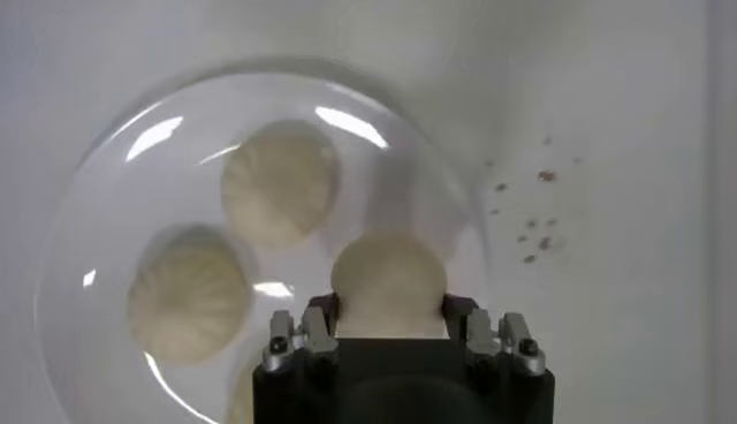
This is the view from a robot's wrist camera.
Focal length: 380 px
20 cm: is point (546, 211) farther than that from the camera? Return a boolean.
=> True
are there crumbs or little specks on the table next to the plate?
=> yes, a few small ones
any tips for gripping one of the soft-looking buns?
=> Close the jaws gently and use low force so it doesn't get squashed or torn.
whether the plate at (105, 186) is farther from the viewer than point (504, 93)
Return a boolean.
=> False
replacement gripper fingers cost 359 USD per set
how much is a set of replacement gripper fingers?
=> A set costs 359 USD.
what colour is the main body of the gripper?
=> black
